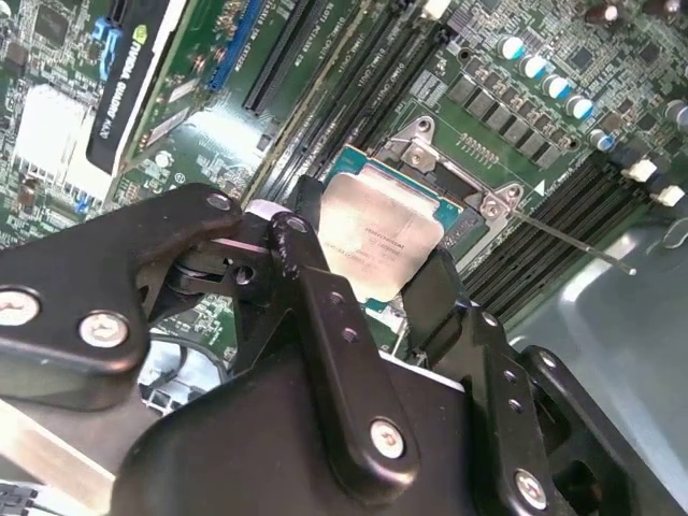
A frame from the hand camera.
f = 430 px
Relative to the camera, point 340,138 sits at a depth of 196 millimetres.
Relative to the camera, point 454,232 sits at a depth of 218 millimetres.
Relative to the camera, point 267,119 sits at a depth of 194 millimetres.
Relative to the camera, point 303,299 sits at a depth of 82 millimetres.
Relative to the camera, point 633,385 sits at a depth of 177 millimetres.
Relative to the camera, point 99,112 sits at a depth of 126 millimetres.
